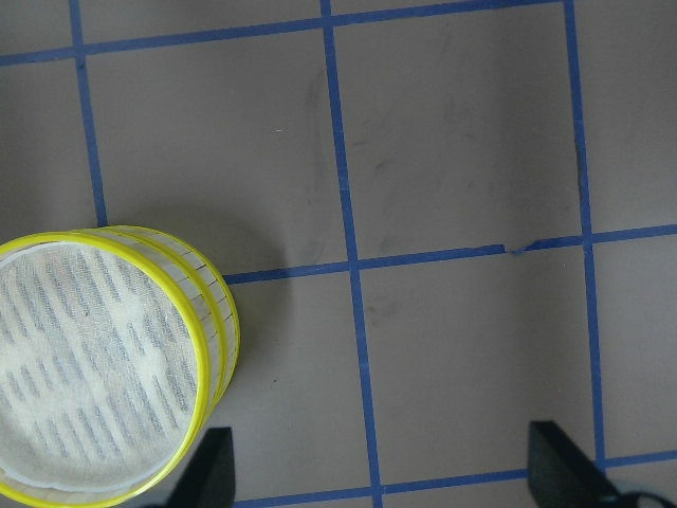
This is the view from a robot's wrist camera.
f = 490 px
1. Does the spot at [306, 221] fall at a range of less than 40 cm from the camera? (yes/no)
No.
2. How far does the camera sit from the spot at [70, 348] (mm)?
409
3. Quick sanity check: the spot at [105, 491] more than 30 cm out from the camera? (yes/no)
Yes.
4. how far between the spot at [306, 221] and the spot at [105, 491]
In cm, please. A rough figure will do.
29
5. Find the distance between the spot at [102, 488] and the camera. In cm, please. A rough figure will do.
41
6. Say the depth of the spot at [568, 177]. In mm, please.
487
